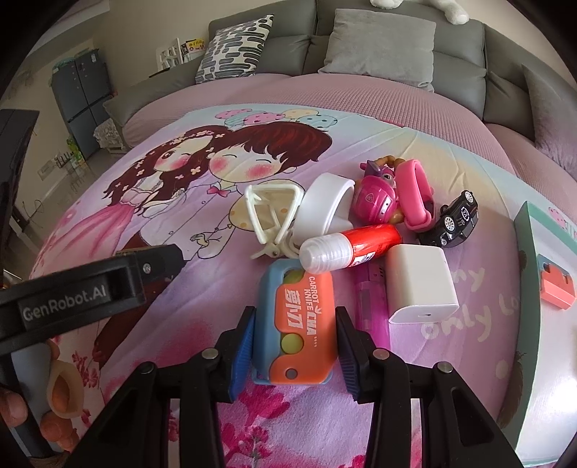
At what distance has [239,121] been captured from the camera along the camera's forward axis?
0.966ft

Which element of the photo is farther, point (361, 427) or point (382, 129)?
point (382, 129)

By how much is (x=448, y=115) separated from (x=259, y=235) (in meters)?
0.531

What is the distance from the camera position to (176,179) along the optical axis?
0.223 m

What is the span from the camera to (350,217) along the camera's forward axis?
160 mm

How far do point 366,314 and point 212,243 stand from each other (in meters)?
0.120

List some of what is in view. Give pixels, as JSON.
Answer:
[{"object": "teal box lid", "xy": [527, 288]}]

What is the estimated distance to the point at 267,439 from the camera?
3.32 inches

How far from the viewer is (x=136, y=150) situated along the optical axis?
1.006ft

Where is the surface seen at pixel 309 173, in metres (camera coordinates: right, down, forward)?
(0.016, -0.076, 0.198)

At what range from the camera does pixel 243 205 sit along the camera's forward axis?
0.611 ft

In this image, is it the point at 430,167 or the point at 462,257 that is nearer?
the point at 462,257

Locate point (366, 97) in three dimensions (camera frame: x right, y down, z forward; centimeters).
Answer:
(16.1, -34.5, 37.6)

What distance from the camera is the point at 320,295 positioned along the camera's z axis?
110 millimetres

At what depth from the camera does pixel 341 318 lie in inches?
4.01

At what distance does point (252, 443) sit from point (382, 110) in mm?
481

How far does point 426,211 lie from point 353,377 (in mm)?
115
